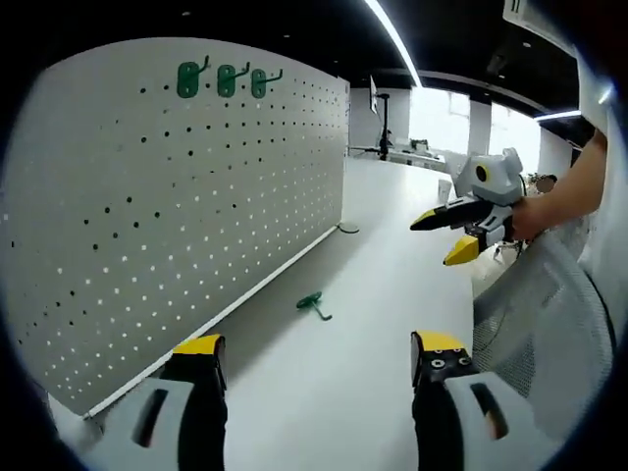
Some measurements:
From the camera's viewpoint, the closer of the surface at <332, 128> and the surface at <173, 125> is the surface at <173, 125>.
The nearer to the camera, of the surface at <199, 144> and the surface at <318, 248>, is the surface at <199, 144>.
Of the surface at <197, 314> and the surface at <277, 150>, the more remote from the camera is the surface at <277, 150>.
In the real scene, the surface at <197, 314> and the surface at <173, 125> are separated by 23.5 cm, point to point.
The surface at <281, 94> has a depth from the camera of 25.0 cm.
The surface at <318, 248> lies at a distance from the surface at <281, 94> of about 31.7 cm.
